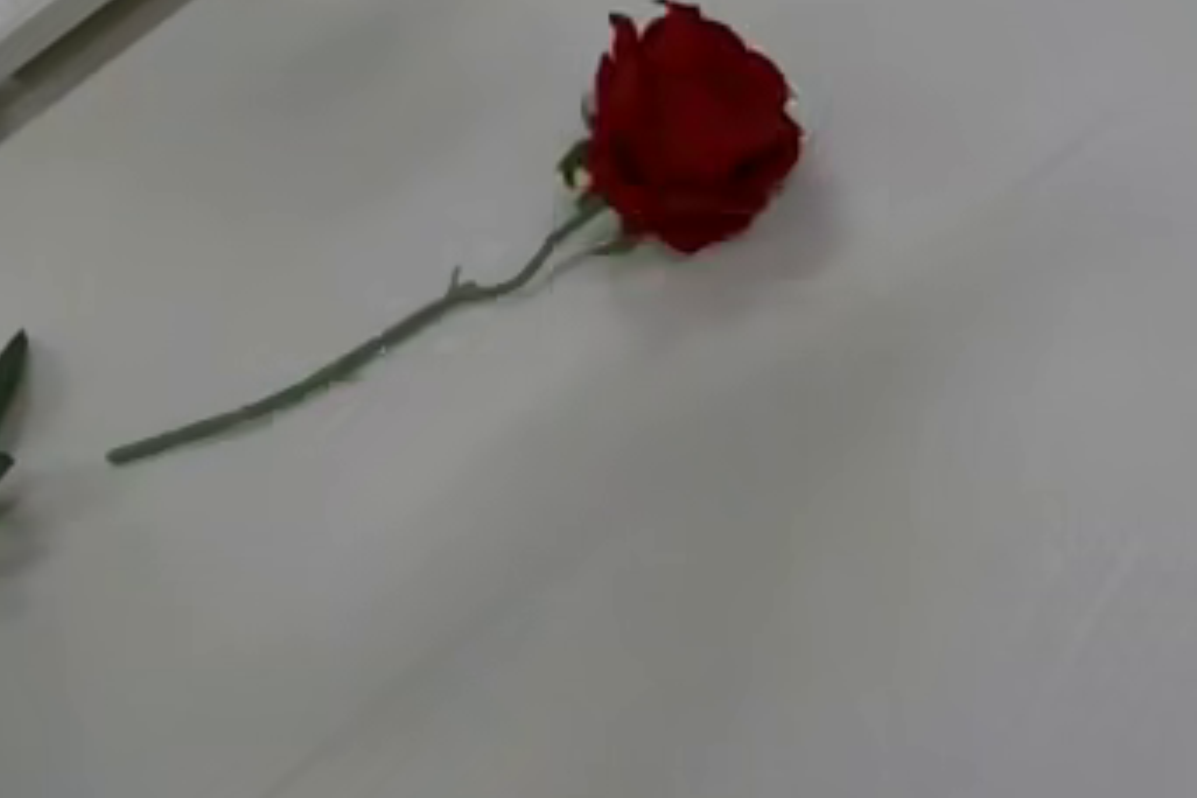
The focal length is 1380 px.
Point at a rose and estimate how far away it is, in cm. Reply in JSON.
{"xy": [680, 131], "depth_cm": 48.8}
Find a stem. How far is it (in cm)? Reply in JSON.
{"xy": [460, 292], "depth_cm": 54.7}
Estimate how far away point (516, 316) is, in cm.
52.8
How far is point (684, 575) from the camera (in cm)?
43.5
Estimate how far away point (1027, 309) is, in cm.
43.9
